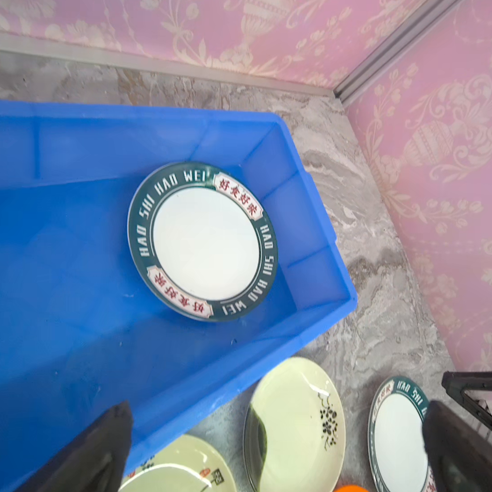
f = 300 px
The fingertips would draw level with the cream plate at (294,423) after a forward move of 17.8 centimetres.
The blue plastic bin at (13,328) is positioned to the gripper's left.
The forward distance from the fingertips along the tool axis to the lettered plate at (201,231) is 26.4 centimetres.
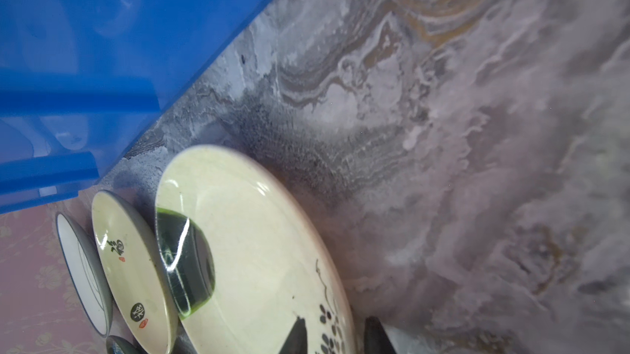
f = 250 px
The fingertips would draw level with the cream plate at (114,224) after a forward move of 14.9 centimetres.
The blue plastic bin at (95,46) is positioned to the gripper's left.
The forward distance from the fingertips along the tool axis to the blue plastic bin is 3.4 centimetres.
